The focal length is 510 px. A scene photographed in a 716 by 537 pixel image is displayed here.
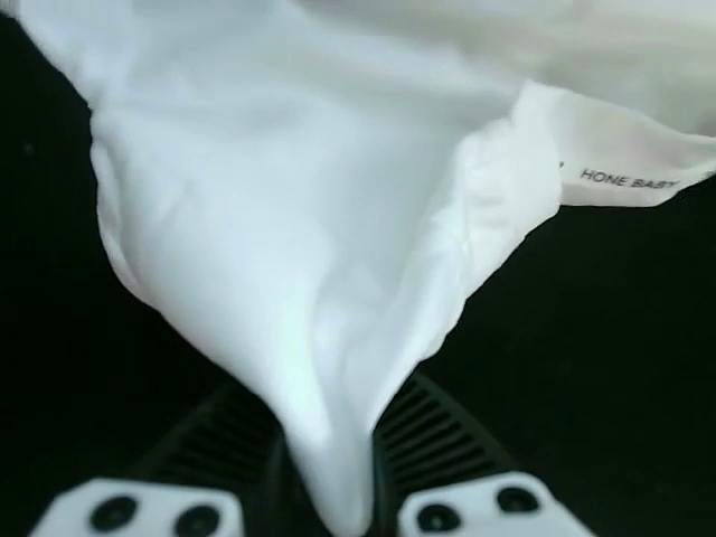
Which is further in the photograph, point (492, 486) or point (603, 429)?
point (603, 429)

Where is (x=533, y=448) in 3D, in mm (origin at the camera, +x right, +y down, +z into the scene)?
(74, 76, 207)

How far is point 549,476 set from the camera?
0.210 m

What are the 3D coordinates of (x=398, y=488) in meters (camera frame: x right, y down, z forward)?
(0.008, 0.036, 0.082)

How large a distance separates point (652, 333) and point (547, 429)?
0.055m

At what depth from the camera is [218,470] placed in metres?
0.086

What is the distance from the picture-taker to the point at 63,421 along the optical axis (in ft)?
0.650

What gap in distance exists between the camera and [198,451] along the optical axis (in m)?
0.089

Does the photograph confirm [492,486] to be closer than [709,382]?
Yes

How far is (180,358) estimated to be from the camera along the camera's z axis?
0.639 ft

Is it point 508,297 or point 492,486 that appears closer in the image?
point 492,486

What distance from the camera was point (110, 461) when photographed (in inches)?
7.95

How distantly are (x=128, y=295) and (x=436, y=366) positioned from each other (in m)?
0.120

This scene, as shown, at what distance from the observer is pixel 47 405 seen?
0.646 feet

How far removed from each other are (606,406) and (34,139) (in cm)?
23.7

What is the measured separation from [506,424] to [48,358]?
0.180 m

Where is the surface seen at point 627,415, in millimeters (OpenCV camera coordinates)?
(111, 63, 206)

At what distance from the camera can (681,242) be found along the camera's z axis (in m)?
0.193

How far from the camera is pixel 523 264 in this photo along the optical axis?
7.57 inches
